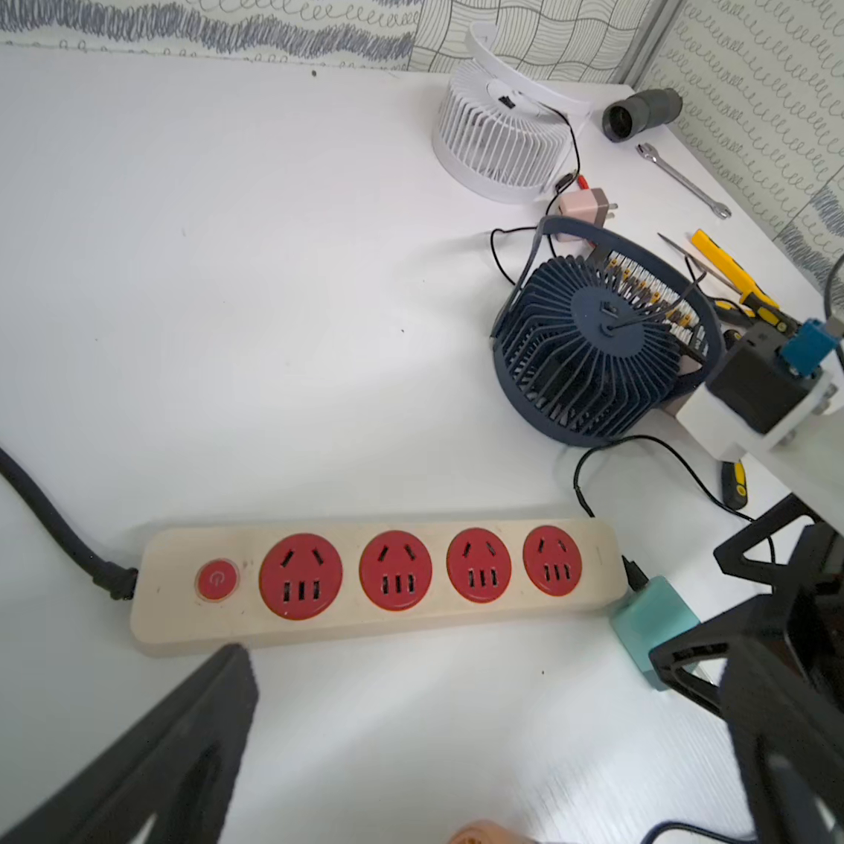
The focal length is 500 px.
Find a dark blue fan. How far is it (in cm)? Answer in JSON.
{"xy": [600, 324], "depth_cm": 35.7}
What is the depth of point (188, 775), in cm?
7.7
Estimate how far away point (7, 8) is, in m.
0.387
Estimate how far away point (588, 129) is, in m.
0.664
